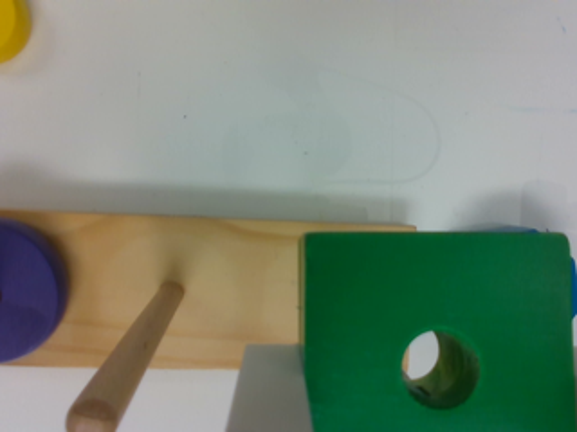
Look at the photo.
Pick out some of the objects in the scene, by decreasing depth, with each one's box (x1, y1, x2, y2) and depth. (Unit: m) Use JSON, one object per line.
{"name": "wooden peg board", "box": [0, 212, 415, 369], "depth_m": 0.311}
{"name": "yellow round object", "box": [0, 0, 31, 63], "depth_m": 0.299}
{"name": "purple round disc", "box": [0, 218, 67, 362], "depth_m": 0.287}

